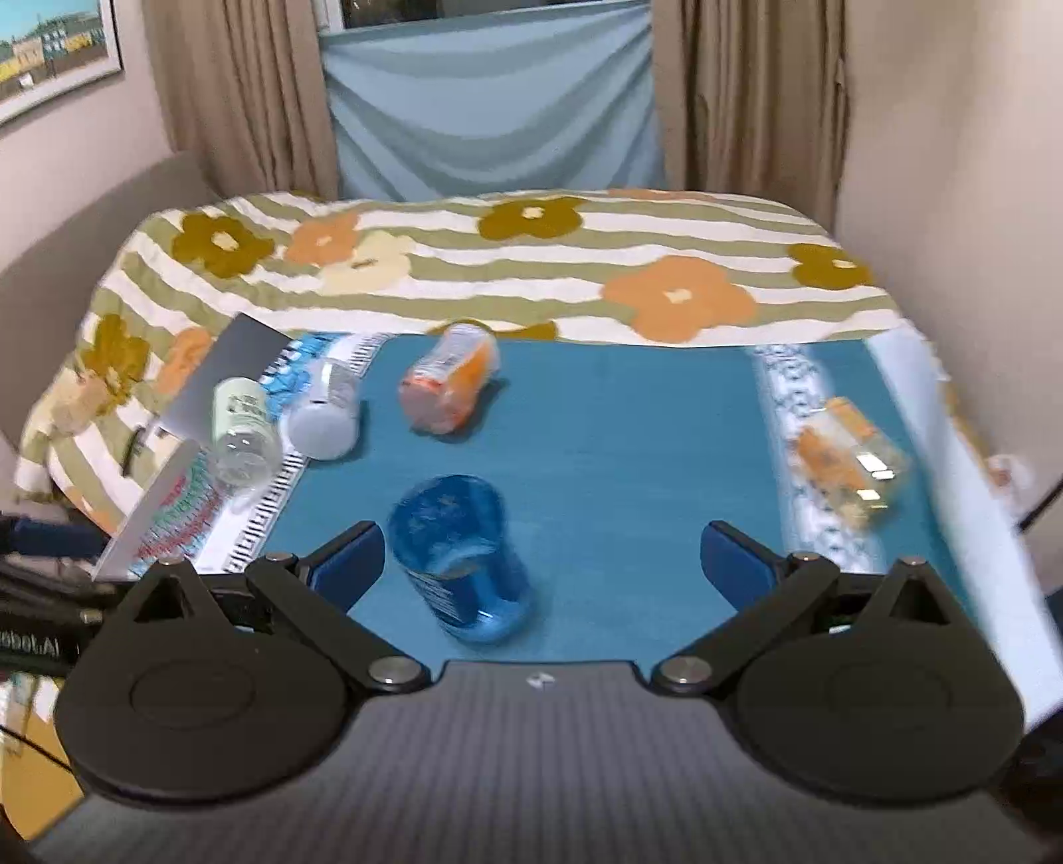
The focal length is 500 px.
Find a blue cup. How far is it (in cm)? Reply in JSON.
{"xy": [448, 529], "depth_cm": 28.8}
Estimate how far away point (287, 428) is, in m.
0.375
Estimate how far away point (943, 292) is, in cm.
76.6
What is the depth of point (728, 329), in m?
0.797
